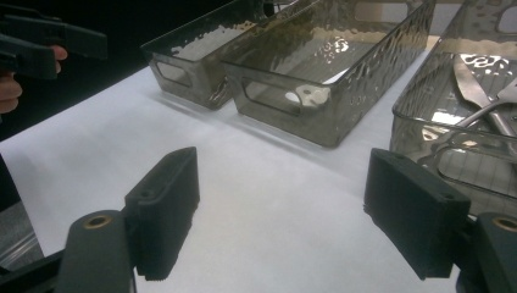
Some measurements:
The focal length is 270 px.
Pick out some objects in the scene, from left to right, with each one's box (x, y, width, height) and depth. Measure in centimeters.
- gray transparent plastic bin: [141, 0, 126, 110], 34.2 cm
- gray transparent plastic bin: [222, 0, 212, 148], 39.9 cm
- gray transparent plastic bin: [390, 0, 127, 216], 17.1 cm
- silver metal utensil: [454, 55, 63, 82], 29.3 cm

